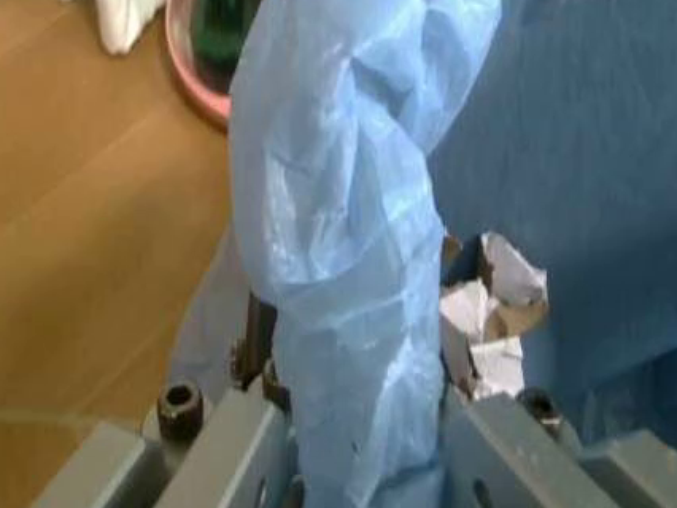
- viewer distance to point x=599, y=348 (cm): 23.9
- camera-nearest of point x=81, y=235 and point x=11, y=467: point x=11, y=467
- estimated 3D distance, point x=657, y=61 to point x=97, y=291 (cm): 40.2
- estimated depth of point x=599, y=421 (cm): 24.8
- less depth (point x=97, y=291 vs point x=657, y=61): point x=657, y=61
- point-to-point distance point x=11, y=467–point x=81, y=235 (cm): 15.4
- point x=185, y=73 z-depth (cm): 49.6
